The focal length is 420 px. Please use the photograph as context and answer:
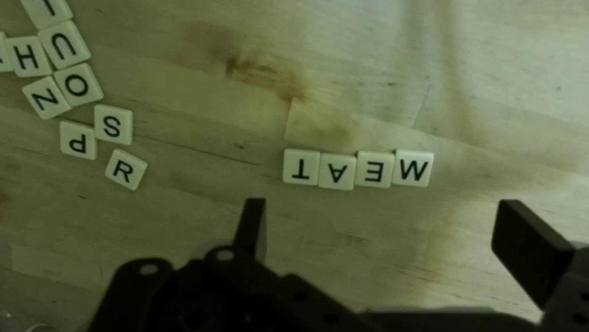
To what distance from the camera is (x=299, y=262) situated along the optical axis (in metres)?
0.254

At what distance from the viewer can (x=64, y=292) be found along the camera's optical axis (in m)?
0.285

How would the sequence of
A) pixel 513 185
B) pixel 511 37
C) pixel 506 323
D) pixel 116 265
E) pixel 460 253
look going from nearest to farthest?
pixel 506 323, pixel 511 37, pixel 513 185, pixel 460 253, pixel 116 265

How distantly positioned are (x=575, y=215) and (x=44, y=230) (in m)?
0.303

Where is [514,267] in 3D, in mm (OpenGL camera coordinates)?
(76, -35, -145)

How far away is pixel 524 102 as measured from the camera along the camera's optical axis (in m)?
0.197

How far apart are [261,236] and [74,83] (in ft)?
0.456

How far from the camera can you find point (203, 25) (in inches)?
7.73

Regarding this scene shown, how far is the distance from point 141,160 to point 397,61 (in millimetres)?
142

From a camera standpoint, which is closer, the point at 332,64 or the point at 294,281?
the point at 294,281

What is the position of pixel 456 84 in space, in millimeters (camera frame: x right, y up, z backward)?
(75, 38, -197)

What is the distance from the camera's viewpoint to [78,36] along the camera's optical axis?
20.1 cm

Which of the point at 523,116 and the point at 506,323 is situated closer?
the point at 506,323

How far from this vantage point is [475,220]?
22.9cm

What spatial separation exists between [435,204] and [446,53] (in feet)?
0.262

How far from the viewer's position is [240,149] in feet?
0.732

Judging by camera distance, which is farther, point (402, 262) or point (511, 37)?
point (402, 262)

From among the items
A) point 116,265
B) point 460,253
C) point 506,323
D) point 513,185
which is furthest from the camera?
point 116,265

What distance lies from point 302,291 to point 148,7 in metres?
0.159

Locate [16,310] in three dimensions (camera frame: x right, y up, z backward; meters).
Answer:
(-0.194, -0.101, -0.297)

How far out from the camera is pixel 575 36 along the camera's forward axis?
18.2 centimetres

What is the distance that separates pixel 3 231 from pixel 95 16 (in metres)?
0.156

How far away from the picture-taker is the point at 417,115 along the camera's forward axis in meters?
0.205
